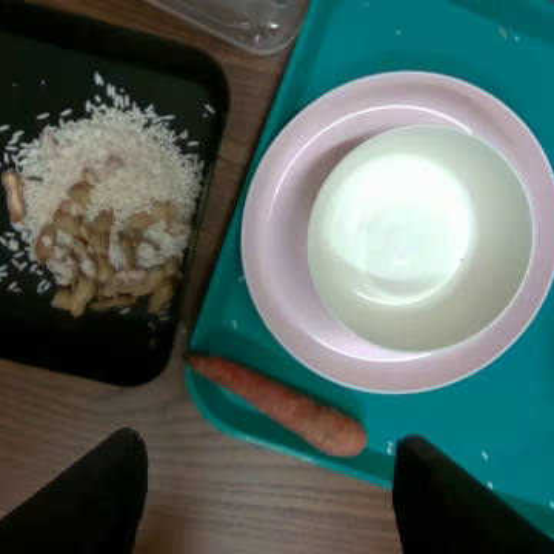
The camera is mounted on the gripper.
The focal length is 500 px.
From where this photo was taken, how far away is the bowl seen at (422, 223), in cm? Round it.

about 30 cm

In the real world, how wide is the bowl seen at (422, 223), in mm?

about 124 mm

